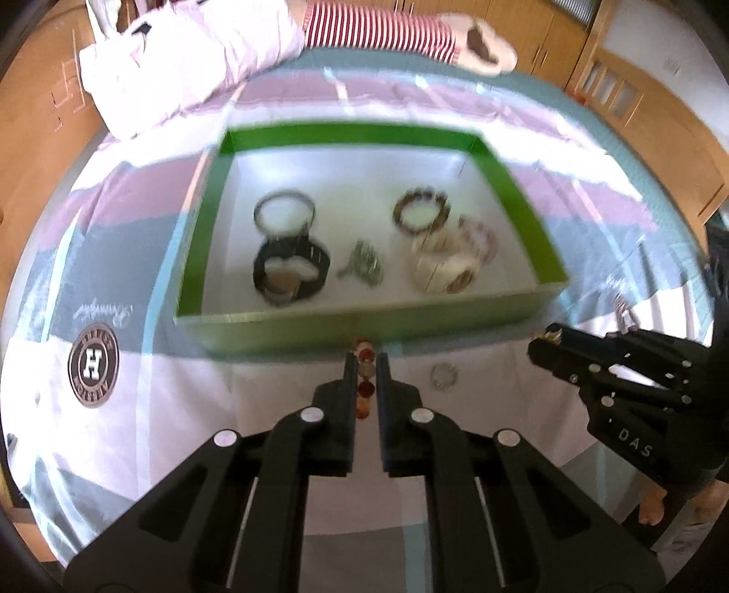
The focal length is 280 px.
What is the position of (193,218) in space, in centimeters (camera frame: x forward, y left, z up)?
(16.5, 12.0, 5.0)

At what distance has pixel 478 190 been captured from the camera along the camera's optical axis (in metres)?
0.296

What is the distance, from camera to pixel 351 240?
262 millimetres

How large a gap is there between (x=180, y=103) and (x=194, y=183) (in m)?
0.267

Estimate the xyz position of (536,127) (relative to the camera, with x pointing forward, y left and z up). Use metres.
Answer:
(0.503, -0.421, 0.398)

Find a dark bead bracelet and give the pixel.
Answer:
(422, 210)

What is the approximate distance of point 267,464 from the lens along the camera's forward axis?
58 mm

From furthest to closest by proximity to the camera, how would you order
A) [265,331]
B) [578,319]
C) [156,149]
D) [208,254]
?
[156,149], [578,319], [208,254], [265,331]

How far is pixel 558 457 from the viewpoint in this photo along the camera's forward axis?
6.94 inches

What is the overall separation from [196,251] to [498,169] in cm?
29.0

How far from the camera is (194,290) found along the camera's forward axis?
16.2cm

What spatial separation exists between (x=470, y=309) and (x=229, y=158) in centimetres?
25.9

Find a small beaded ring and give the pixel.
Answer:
(444,377)

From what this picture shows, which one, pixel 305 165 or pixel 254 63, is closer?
pixel 305 165

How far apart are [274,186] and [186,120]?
0.983ft

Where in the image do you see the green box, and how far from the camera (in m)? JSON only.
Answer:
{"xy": [365, 324], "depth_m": 0.171}

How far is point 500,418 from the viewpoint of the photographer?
0.195 metres

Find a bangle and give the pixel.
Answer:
[285,212]

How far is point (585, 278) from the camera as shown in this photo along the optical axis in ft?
0.924

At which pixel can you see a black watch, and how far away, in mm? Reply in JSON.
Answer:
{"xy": [292, 272], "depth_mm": 236}

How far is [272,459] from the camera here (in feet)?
0.198

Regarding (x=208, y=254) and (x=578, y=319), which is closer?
(x=208, y=254)
